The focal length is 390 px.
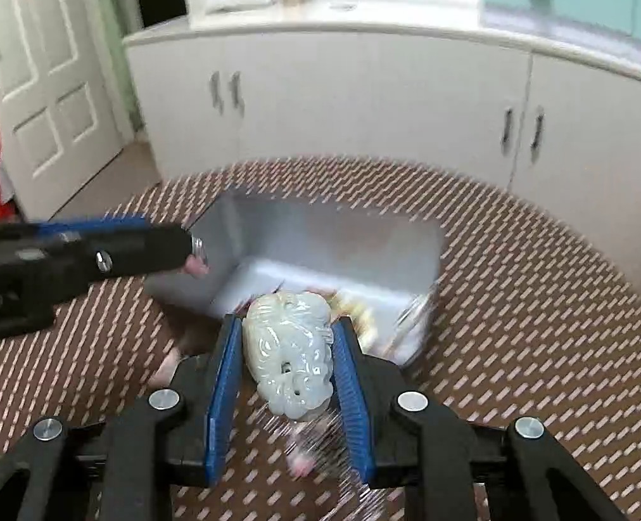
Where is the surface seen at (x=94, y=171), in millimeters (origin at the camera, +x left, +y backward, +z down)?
(1242, -1870, -479)

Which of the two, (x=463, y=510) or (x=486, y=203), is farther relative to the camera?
(x=486, y=203)

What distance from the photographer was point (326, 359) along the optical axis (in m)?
0.117

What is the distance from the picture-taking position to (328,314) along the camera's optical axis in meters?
0.127

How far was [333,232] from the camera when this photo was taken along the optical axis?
0.239m

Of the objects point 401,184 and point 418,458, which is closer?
point 418,458

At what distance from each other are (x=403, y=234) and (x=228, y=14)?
1.141 metres

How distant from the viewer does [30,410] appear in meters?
0.194

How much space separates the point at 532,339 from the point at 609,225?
79.1 cm

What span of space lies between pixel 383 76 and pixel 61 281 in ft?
2.760

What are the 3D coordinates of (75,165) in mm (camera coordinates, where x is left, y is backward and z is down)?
(1274, -1721, -481)

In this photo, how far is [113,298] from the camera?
27.0 cm

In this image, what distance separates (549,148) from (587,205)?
17.3 cm

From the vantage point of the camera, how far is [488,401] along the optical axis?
198mm

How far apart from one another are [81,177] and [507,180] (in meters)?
1.968

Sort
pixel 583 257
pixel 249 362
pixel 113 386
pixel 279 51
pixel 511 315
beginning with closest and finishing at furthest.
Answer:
pixel 249 362 < pixel 113 386 < pixel 511 315 < pixel 583 257 < pixel 279 51

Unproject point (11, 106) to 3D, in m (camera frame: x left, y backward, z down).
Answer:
(1.362, -1.246, -0.669)

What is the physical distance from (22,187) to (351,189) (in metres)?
1.772

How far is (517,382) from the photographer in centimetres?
20.4

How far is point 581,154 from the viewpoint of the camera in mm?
702

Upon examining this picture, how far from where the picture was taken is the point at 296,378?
111mm

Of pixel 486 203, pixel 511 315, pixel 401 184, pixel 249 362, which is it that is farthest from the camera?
pixel 401 184

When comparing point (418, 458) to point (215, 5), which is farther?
point (215, 5)
